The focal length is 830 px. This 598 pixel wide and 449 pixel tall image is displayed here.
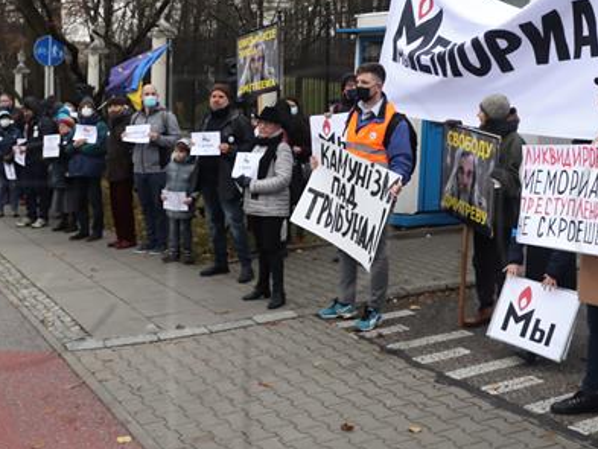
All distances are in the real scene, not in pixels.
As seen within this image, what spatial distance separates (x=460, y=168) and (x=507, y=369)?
5.11 ft

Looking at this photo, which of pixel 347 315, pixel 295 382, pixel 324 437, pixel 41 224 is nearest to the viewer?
pixel 324 437

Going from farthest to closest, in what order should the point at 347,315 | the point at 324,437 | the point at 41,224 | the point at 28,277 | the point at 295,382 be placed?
the point at 41,224 > the point at 28,277 > the point at 347,315 > the point at 295,382 > the point at 324,437

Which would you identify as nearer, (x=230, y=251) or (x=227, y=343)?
(x=227, y=343)

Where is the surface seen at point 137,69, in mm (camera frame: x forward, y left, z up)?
(11486, 2258, 2176)

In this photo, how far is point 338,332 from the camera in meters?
6.64

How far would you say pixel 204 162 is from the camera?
860 cm

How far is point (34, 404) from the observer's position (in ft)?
17.2

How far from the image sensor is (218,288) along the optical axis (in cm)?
810

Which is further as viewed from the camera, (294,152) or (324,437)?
(294,152)

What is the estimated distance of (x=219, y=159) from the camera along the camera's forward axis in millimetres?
8417

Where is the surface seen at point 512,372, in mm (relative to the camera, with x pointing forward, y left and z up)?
(5551, -1409, -969)

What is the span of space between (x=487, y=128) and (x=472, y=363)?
168cm

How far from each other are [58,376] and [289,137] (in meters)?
2.90

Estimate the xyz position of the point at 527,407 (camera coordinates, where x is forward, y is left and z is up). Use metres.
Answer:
(4.96, -1.35, -1.07)

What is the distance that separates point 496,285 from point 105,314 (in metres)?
3.33

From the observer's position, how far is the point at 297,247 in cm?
1016

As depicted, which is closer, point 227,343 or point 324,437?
point 324,437

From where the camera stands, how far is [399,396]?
17.2ft

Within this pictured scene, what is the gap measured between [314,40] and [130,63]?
286 centimetres

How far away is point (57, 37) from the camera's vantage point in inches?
634

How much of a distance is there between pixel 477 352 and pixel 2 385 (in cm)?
326

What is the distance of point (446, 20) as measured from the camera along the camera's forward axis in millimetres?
6124
